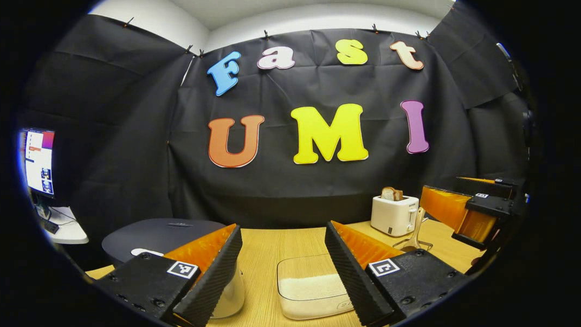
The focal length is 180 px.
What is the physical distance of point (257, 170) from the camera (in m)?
0.780

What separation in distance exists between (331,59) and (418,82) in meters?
0.496

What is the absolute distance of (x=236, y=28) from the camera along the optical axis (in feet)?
3.839

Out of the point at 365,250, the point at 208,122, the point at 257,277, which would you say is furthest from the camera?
the point at 208,122

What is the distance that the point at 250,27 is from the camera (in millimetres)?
1058

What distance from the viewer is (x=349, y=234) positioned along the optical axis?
0.123 meters

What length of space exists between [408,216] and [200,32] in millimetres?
2498

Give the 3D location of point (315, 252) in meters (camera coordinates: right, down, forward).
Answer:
(0.081, 0.331, 0.488)

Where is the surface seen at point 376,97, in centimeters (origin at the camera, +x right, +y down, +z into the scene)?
(41.5, -35.1, 69.5)

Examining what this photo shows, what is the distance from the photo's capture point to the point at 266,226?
766 millimetres

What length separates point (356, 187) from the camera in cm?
71.6

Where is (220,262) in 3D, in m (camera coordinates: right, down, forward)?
(-0.044, 0.073, 0.088)

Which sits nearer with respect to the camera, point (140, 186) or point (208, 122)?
point (140, 186)

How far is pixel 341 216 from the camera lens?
74.7 cm

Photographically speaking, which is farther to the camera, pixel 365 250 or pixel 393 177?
pixel 393 177

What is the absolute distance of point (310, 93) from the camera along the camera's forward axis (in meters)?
0.758

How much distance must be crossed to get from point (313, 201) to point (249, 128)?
50.0 centimetres

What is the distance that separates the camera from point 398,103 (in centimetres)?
66.4

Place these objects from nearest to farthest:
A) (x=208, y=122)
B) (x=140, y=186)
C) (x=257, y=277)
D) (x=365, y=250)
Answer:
1. (x=365, y=250)
2. (x=257, y=277)
3. (x=140, y=186)
4. (x=208, y=122)

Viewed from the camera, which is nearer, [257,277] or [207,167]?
[257,277]

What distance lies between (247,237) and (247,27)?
182.6 cm

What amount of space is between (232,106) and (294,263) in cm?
87.8

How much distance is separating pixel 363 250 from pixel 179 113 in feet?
3.721
